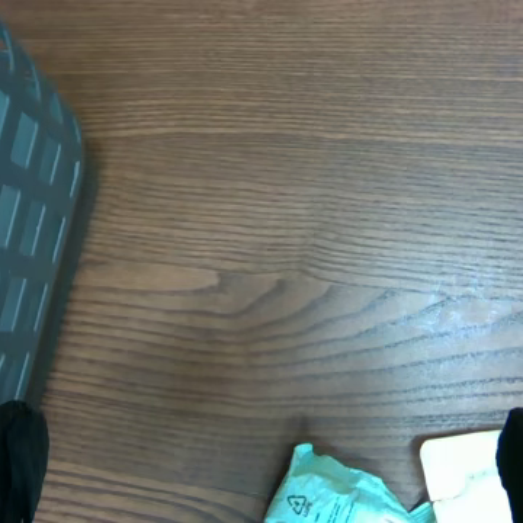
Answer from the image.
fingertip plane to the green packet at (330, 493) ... 8.8cm
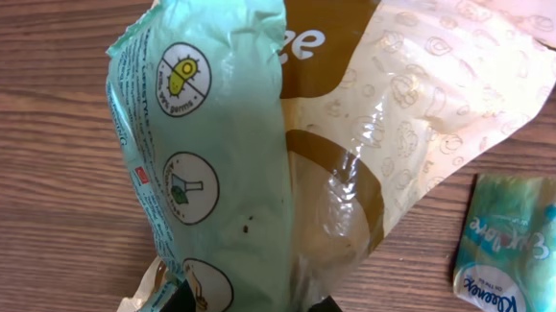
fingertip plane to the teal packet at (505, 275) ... 4.7cm
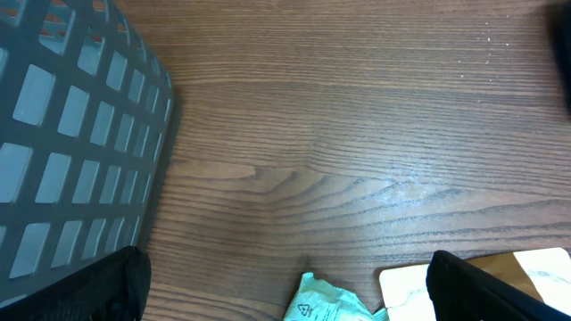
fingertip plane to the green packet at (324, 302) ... 8.8cm
